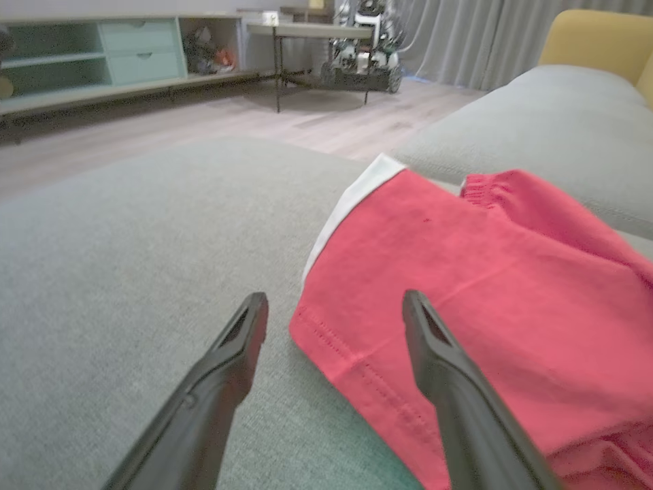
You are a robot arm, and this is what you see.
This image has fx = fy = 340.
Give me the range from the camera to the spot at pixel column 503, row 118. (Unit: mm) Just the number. 744
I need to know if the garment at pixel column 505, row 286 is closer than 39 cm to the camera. yes
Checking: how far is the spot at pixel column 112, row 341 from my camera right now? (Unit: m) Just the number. 0.202
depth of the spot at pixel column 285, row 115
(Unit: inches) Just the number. 84.7
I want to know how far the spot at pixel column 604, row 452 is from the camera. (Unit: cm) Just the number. 12.6
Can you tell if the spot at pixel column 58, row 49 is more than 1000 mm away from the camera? yes
